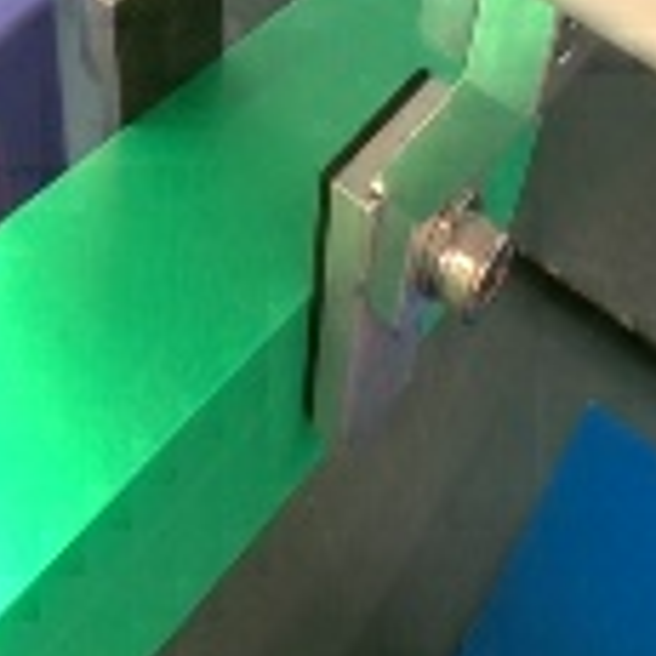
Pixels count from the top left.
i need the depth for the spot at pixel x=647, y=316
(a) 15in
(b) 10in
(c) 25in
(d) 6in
(b) 10in
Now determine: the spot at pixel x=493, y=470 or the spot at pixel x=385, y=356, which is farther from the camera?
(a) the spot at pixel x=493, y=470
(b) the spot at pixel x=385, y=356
(a) the spot at pixel x=493, y=470
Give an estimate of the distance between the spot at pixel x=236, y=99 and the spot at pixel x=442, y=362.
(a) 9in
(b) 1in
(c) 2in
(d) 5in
(d) 5in
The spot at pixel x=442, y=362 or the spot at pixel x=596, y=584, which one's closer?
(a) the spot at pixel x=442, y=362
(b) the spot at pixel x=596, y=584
(b) the spot at pixel x=596, y=584
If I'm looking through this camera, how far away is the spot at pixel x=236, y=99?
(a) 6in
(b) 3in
(a) 6in
